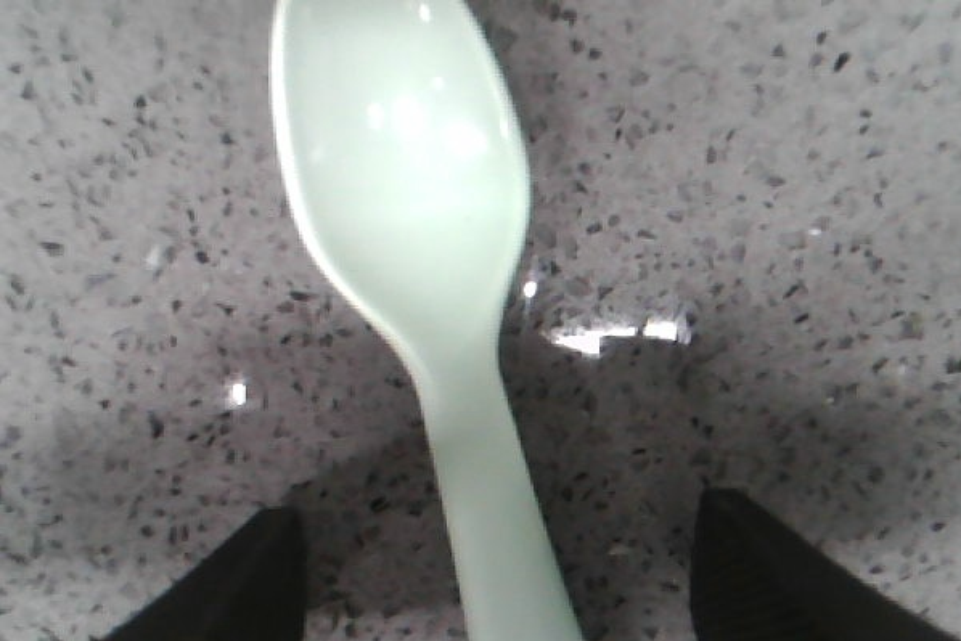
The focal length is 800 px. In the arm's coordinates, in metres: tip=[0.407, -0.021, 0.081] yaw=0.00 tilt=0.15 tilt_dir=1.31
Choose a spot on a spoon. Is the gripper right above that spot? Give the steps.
Spoon: at (400, 145)
Spot straight below the gripper: (493, 545)
Gap right in the picture ≈ -0.014 m
Gap up in the picture ≈ 0.059 m
Picture right, in the arm's axes = (cos(yaw), sin(yaw)) = (cos(0.00), sin(0.00)) = (1.000, 0.000)
Picture up, in the arm's axes = (-sin(yaw), cos(yaw)) = (0.000, 1.000)
Move = gap right · picture right + gap up · picture up = -0.014 · (1.000, 0.000) + 0.059 · (0.000, 1.000) = (-0.014, 0.059) m
New position = tip + move = (0.407, -0.021) + (-0.014, 0.059) = (0.393, 0.038) m
Length of the move = √((-0.014)² + 0.059²) = 0.061 m
Lined up (within 0.02 m)? 0.061 ≥ 0.02, so no
